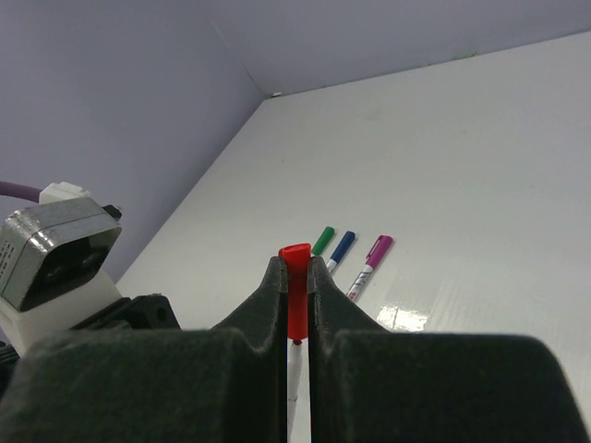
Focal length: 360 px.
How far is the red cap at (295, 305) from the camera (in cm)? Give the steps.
Physical size: about 3.6 cm
Edges: (295, 245), (295, 339)
Size in pixels = 339 - 245 = 94 px
Depth = focal length * physical size / size in pixels = 360 * 3.6 / 94 = 13.8 cm
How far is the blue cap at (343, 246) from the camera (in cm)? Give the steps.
Physical size: about 4.0 cm
Edges: (335, 260), (352, 232)
Size in pixels = sqrt((352 - 335)^2 + (260 - 232)^2) = 33 px
Depth = focal length * physical size / size in pixels = 360 * 4.0 / 33 = 43.6 cm
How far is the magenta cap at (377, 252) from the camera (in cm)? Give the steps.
Physical size: about 3.9 cm
Edges: (369, 265), (388, 236)
Size in pixels = sqrt((388 - 369)^2 + (265 - 236)^2) = 35 px
Depth = focal length * physical size / size in pixels = 360 * 3.9 / 35 = 40.1 cm
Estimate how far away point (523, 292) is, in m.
0.295
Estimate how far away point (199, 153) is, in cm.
82.4
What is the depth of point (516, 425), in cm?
3.0
